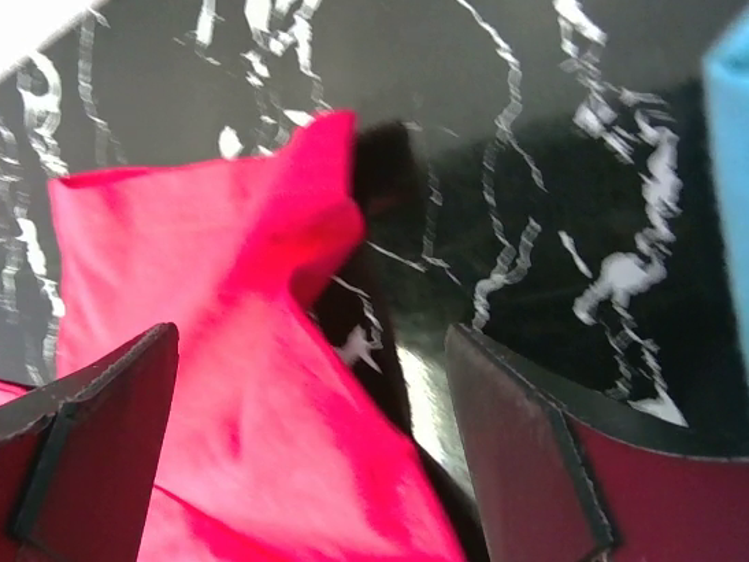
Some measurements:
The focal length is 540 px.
lateral delta fingertips to the light cyan cloth shirt near (726, 62)
(in inches)
Right 3.5 in.
How far is it, along the gripper's heading, from the fingertips to the light cyan cloth shirt near (726, 62) in inches?
1.0 in.
